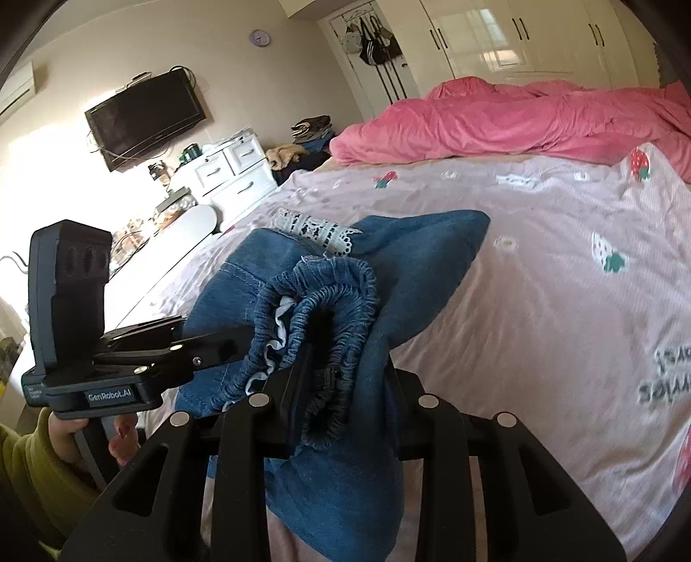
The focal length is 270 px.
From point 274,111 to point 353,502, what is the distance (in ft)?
8.26

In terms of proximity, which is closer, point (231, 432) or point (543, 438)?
point (231, 432)

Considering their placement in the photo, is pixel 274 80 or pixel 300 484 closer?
pixel 300 484

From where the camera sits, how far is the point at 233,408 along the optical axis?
0.07 m

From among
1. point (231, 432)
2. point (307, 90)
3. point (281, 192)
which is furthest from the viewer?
point (307, 90)

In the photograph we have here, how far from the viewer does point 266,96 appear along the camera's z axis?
181.5 cm

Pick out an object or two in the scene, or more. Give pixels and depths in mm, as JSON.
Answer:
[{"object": "pants", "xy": [427, 246], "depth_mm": 136}, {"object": "elastic waistband", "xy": [333, 293], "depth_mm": 118}, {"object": "wall TV", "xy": [146, 116], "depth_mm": 1046}]

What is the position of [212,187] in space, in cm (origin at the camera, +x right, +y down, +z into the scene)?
(-74.6, -55.3, 130.7)

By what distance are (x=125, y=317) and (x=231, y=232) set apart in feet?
2.66

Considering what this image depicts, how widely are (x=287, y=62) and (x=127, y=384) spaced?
2938 millimetres

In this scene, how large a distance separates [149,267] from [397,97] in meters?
3.10

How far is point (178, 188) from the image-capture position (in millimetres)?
1269

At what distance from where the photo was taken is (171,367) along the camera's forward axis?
104mm

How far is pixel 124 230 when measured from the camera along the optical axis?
3.708 ft

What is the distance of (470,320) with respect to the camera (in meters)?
0.24

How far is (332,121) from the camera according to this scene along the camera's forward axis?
8.244ft

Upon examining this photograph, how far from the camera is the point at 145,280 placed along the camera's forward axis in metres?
1.03

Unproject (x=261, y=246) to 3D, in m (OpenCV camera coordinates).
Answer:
(-0.057, -0.027, 0.177)
